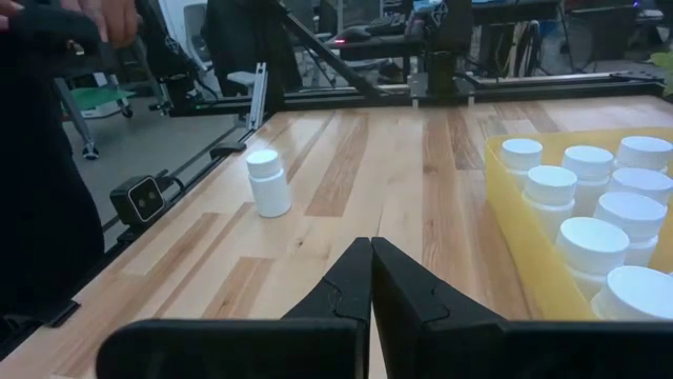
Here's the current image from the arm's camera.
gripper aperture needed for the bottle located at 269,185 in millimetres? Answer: 39
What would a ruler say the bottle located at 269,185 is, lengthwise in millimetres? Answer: 77
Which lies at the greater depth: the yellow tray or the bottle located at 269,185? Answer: bottle
